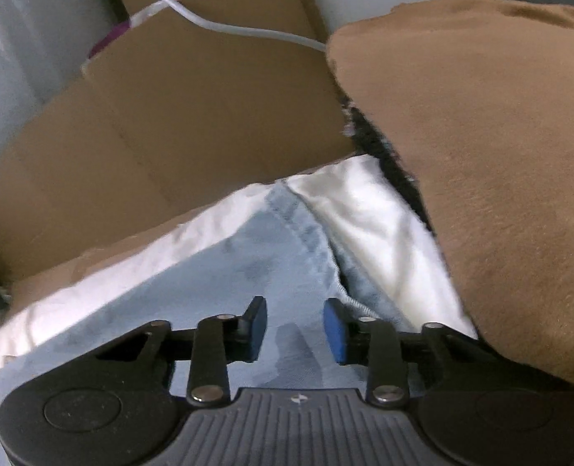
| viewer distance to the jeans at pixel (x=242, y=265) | 21.2 cm |
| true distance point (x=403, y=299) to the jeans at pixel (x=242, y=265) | 10.9 cm |
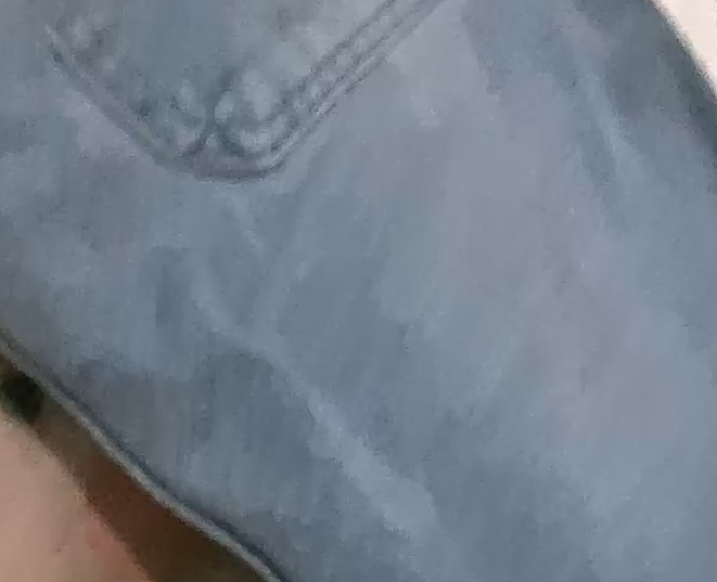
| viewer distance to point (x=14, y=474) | 14.5 cm |
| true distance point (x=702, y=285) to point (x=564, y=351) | 8.5 cm |
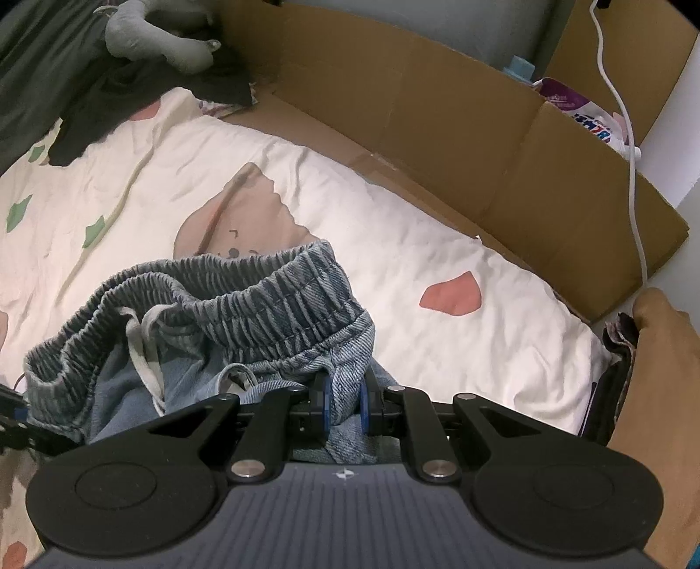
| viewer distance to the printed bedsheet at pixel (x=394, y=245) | 36.9 cm |
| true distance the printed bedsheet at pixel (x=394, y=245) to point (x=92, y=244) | 36.3 cm |
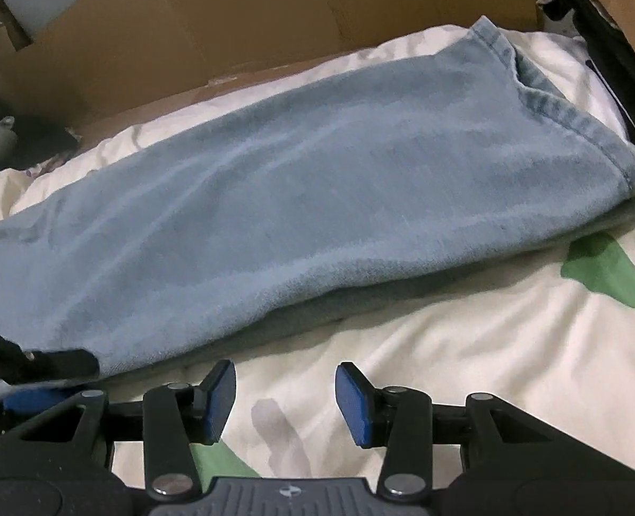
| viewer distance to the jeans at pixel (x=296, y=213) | 24.3 cm |
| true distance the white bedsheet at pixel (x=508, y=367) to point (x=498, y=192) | 9.3 cm |
